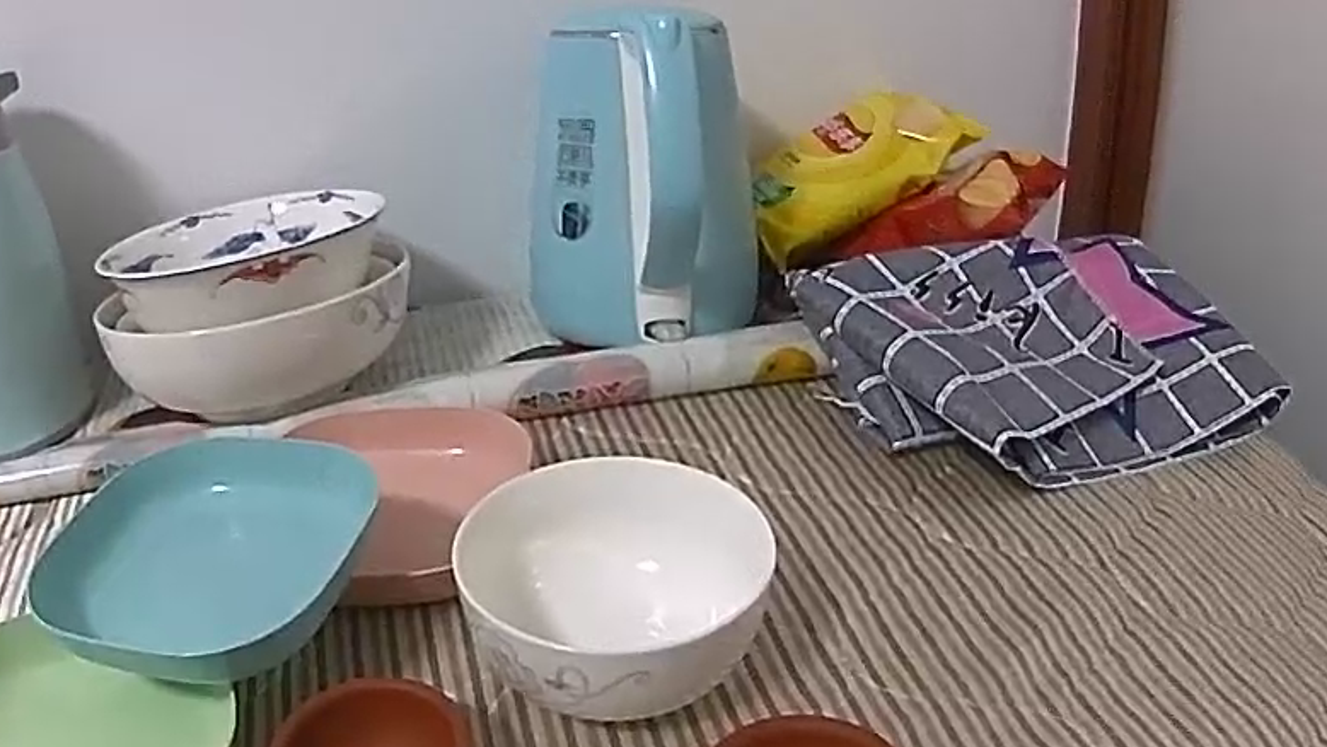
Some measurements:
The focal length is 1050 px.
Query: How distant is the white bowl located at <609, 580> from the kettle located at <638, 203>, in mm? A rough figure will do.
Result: The kettle located at <638, 203> and the white bowl located at <609, 580> sit about 247 millimetres from each other.
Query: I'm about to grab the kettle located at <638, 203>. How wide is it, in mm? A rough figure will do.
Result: Side to side, the width of the kettle located at <638, 203> is about 127 millimetres.
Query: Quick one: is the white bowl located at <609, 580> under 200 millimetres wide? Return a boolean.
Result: true
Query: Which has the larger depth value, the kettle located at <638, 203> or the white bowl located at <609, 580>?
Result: Measured from the camera, the farther of the kettle located at <638, 203> and the white bowl located at <609, 580> is the kettle.
